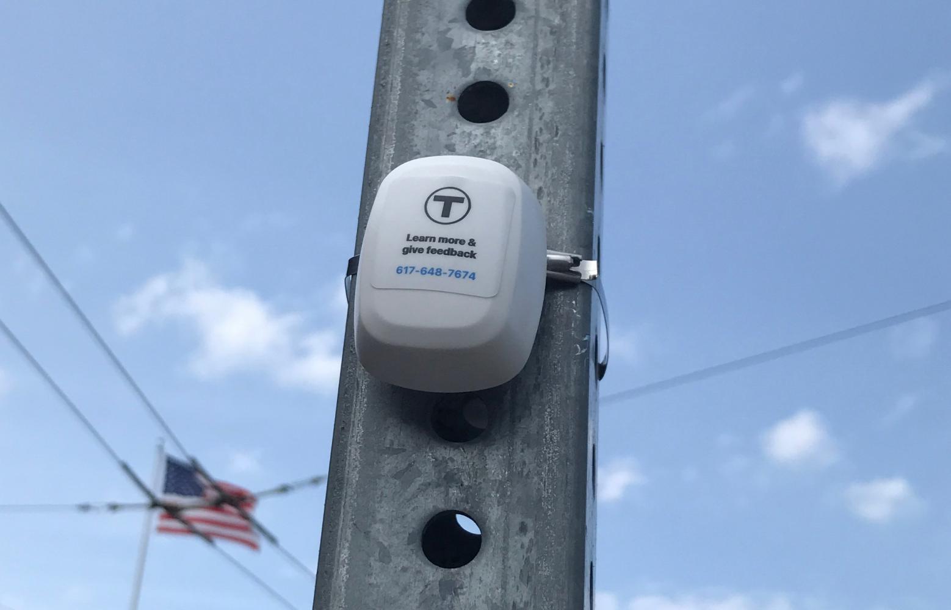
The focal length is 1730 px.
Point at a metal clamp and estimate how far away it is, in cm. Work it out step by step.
Pixel: (582, 276)
Edges: (566, 252), (607, 371)
Size in the image = √((607 - 566)² + (371 - 252)²) = 126 px
True size ≈ 3.9 cm
Depth = focal length × true size / size in the image = 1730 × 3.9 / 126 = 53.5 cm
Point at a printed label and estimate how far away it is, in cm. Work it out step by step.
Pixel: (444, 236)
Edges: (376, 257), (511, 216)
Size in the image = √((511 - 376)² + (257 - 216)²) = 141 px
True size ≈ 4.2 cm
Depth = focal length × true size / size in the image = 1730 × 4.2 / 141 = 51.5 cm
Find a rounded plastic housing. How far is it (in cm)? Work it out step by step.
Pixel: (451, 276)
Edges: (432, 390), (470, 158)
Size in the image = √((470 - 432)² + (390 - 158)²) = 235 px
True size ≈ 7.0 cm
Depth = focal length × true size / size in the image = 1730 × 7.0 / 235 = 51.5 cm
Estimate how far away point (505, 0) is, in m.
0.59
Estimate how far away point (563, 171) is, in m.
0.55
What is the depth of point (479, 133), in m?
0.56
